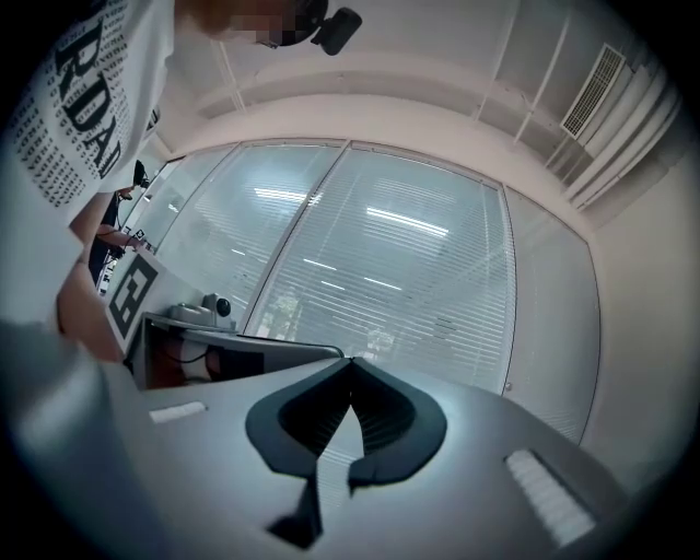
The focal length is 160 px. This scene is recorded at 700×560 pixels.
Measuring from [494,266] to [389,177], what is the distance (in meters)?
0.785

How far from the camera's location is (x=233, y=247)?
31.87 inches

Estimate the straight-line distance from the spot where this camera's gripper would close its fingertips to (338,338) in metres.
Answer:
0.561

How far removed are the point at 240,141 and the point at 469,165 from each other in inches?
86.76

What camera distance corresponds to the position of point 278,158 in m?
1.067

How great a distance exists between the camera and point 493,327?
608 mm

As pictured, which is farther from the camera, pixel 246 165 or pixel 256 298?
pixel 246 165

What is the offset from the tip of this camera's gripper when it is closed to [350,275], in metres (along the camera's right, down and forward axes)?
(0.007, -0.061, 0.612)

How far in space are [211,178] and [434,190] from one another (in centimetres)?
180.6

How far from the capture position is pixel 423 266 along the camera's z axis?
71.9 centimetres

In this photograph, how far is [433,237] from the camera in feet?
2.511

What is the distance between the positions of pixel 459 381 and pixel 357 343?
1.545ft

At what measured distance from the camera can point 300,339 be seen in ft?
2.070

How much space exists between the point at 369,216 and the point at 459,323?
669 millimetres

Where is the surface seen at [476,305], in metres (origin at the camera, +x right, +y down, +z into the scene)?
(0.579, 0.133, 0.648)

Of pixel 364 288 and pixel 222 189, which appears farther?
pixel 222 189

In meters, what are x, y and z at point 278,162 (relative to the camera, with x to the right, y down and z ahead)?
(-0.546, -0.865, 1.043)

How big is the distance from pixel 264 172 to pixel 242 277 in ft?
2.711

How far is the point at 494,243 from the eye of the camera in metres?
0.742

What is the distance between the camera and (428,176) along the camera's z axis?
36.07 inches

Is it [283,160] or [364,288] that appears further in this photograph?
[283,160]

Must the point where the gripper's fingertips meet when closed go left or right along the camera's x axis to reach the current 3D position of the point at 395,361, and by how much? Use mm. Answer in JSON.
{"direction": "right", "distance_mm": 183}

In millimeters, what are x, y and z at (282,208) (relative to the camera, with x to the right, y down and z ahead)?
(-391, -395, 873)

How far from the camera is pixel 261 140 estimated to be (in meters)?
1.225

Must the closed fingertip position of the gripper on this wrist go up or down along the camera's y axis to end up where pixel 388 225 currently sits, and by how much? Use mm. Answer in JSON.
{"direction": "up", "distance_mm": 308}
